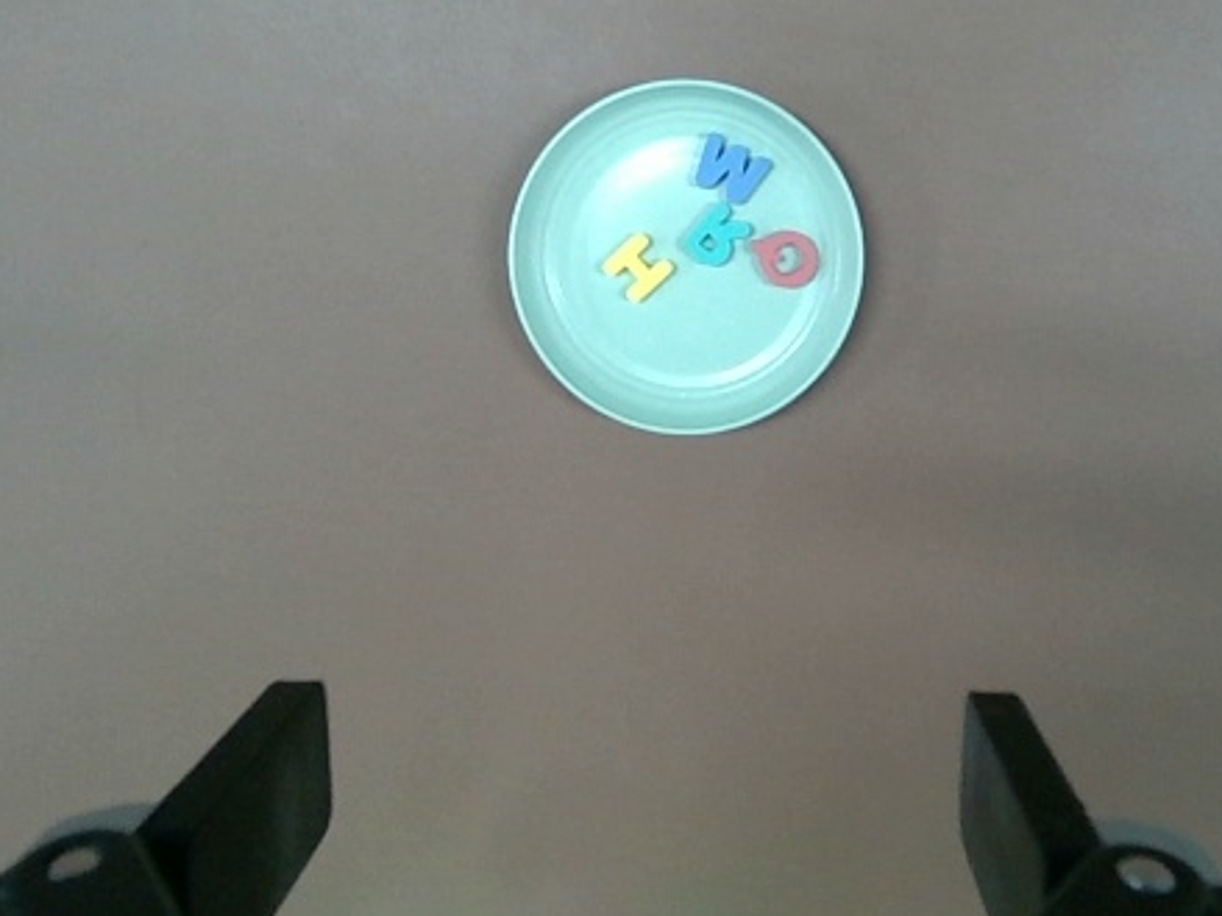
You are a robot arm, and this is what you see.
Measured across, the mint green plate near (722, 346) comes to 198 millimeters.
The range from the camera to the mint green plate near (722, 346) is 632 millimeters.
